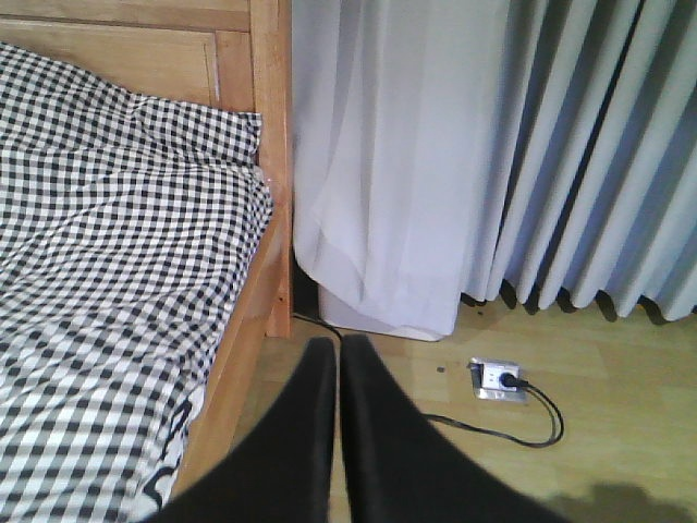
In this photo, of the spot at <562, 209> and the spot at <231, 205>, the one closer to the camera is the spot at <231, 205>.
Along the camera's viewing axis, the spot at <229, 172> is 95 cm out.
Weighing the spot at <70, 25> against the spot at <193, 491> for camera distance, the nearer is the spot at <193, 491>.
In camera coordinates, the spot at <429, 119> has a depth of 111 cm.
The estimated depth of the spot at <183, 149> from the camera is 101 cm.
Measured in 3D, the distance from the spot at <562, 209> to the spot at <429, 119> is 45 cm.
